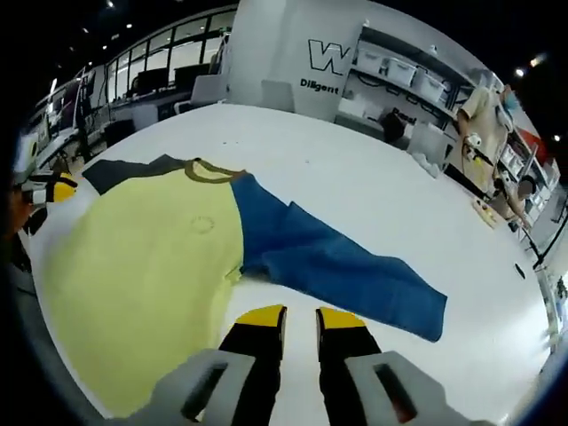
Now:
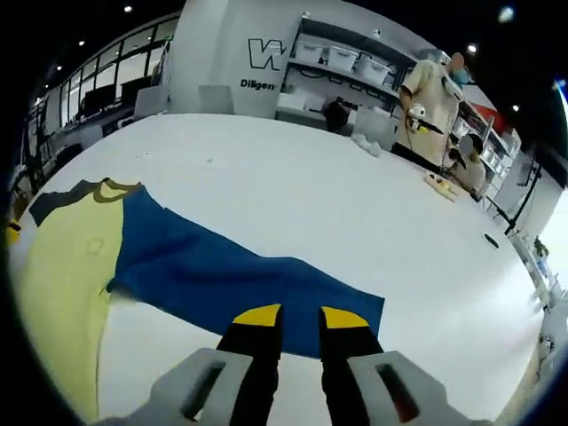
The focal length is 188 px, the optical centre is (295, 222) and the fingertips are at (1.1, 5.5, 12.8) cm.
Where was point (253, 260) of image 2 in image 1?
[368, 257]
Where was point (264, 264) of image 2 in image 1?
[375, 260]
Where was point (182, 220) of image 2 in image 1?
[307, 215]
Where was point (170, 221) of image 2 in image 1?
[297, 214]
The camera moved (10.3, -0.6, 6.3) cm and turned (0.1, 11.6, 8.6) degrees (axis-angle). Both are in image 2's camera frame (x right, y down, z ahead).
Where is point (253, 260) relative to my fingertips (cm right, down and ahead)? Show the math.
Match in image 1: (368, 257)
Lens distortion: too large to triangulate
Estimated depth ≈ 19.7 cm
Right of the camera ≈ -4.5 cm
Down from the camera ≈ 4.1 cm
Offset = (right, down, depth) - fingertips = (-4.5, 4.1, 19.7) - (1.1, 5.5, 12.8) = (-5.6, -1.4, 6.9) cm
Would closing now pinch that exact spot? no
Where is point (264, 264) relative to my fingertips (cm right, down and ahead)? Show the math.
Match in image 1: (375, 260)
Lens distortion: too large to triangulate
Estimated depth ≈ 19.5 cm
Right of the camera = (x - centre x) × depth / focal length = (264 - 295) × 19.5 / 188 = -3.2 cm
Down from the camera = (y - centre y) × depth / focal length = (264 - 222) × 19.5 / 188 = 4.4 cm
Offset = (right, down, depth) - fingertips = (-3.2, 4.4, 19.5) - (1.1, 5.5, 12.8) = (-4.3, -1.1, 6.7) cm
Would closing now pinch that exact spot? no
